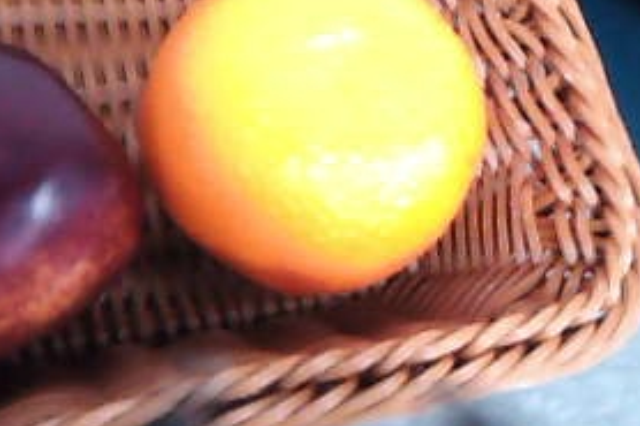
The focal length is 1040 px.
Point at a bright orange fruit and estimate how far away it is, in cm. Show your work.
Pixel: (314, 100)
Opposite edges: (195, 5), (432, 242)
Size in pixels = √((432 - 195)² + (242 - 5)²) = 335 px
Actual size ≈ 7.3 cm
Distance = focal length · actual size / size in pixels = 1040 · 7.3 / 335 = 22.7 cm
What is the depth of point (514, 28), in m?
0.250
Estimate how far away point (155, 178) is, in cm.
22.6
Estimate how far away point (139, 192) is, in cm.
21.3
